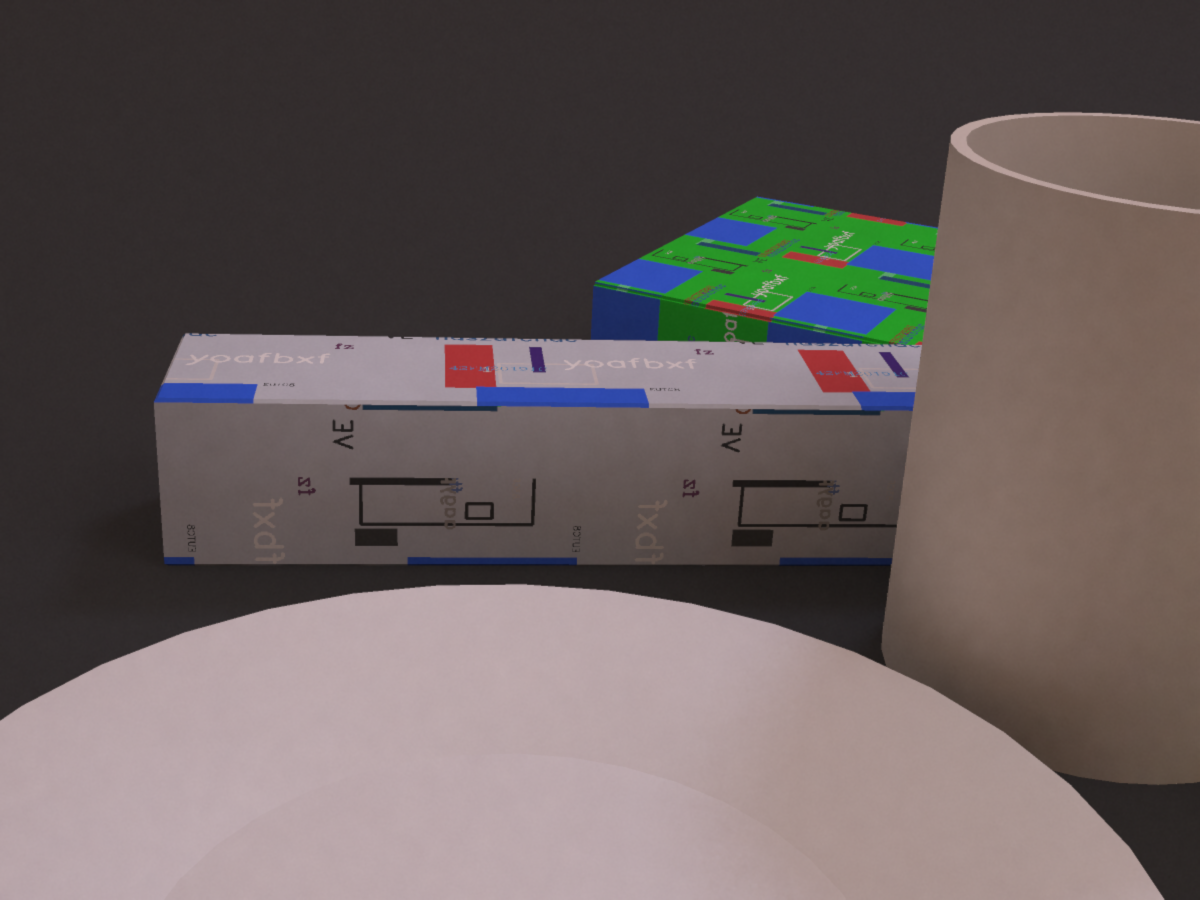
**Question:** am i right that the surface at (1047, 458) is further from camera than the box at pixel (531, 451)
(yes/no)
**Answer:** No.

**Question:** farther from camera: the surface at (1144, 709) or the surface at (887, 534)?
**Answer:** The surface at (887, 534).

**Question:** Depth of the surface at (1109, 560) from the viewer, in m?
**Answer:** 0.291 metres.

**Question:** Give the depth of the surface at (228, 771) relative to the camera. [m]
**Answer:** 0.283 metres.

